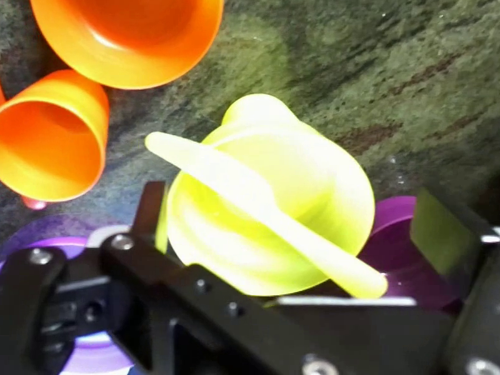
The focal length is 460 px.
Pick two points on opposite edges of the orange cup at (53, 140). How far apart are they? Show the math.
Actual span ≈ 7.8 cm
Opposite edges: (23, 90), (84, 192)
Apparent span = √((84 - 23)² + (192 - 90)²) = 119 px
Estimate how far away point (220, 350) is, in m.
0.078
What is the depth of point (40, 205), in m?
0.416
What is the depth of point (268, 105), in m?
0.333
